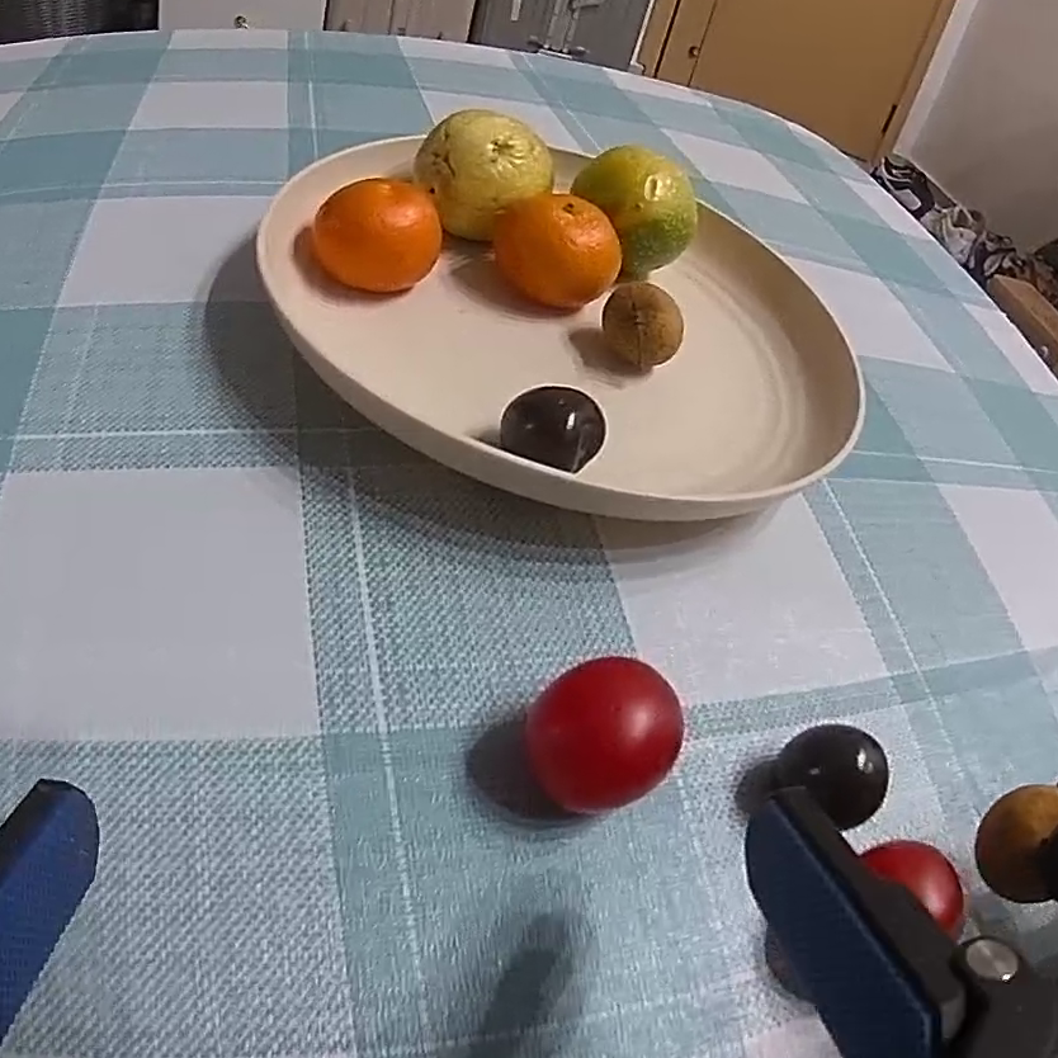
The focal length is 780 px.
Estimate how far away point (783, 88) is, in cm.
186.0
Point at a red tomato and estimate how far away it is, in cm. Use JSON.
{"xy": [603, 733], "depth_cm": 13.6}
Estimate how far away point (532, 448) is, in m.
0.188
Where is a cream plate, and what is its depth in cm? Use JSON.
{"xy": [773, 401], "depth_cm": 24.2}
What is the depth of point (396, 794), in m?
0.149
